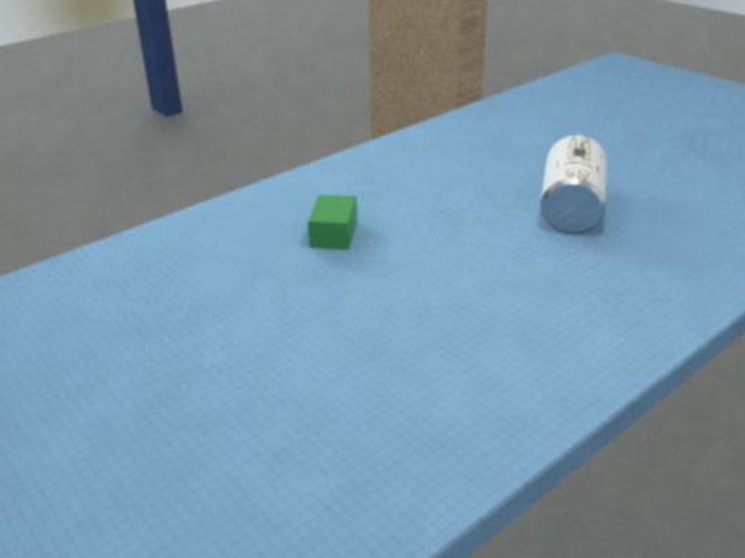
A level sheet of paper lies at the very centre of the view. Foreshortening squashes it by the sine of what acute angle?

approximately 34°

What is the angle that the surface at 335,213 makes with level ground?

approximately 0°

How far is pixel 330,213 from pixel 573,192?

approximately 25.3 cm

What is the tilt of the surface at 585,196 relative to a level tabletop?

approximately 89°

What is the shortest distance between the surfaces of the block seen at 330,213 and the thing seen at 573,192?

approximately 19.8 cm

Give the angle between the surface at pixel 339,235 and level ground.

approximately 90°

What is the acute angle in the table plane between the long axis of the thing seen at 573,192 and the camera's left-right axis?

approximately 75°

